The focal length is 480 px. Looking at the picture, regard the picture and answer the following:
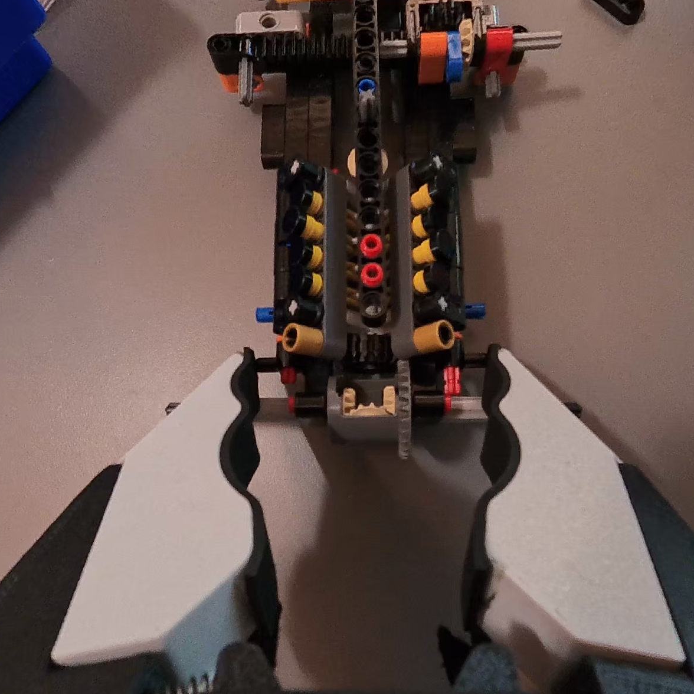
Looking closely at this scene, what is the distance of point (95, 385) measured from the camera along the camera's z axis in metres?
0.178

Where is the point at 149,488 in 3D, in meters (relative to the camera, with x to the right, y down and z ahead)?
(-0.035, 0.026, 0.084)

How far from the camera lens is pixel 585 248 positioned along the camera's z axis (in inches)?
6.39

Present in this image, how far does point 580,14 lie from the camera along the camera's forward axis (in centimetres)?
18.3

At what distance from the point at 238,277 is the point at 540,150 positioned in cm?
11.6

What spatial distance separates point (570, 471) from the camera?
3.29 inches

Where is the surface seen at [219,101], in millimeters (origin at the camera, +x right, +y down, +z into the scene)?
(-48, -92, 197)

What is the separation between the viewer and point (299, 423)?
0.163 meters

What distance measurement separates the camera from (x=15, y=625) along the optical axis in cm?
6.1

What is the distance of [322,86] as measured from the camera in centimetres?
17.2

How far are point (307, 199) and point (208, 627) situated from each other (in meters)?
0.108

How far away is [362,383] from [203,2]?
17.4 centimetres

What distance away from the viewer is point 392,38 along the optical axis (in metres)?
0.159

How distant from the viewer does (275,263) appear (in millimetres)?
137

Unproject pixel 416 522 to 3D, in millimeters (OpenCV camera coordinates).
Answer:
(23, 59, 150)
